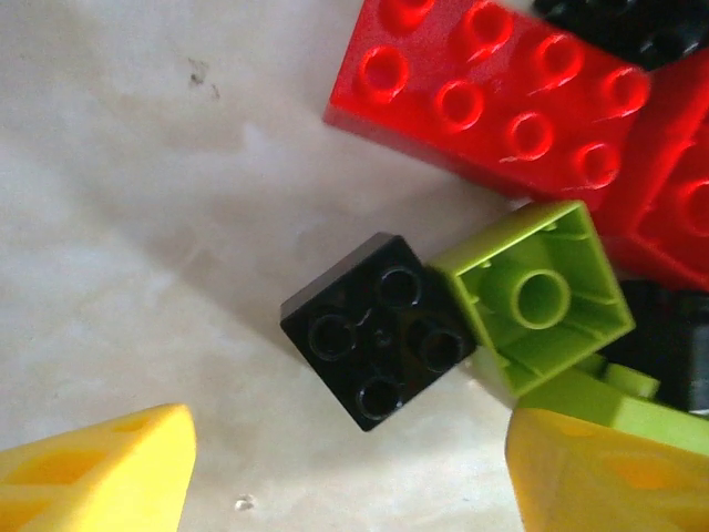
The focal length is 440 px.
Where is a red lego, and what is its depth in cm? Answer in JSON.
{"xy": [469, 85], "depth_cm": 8.4}
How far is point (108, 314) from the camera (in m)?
0.10
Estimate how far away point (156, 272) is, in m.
0.10
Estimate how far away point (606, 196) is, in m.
0.10
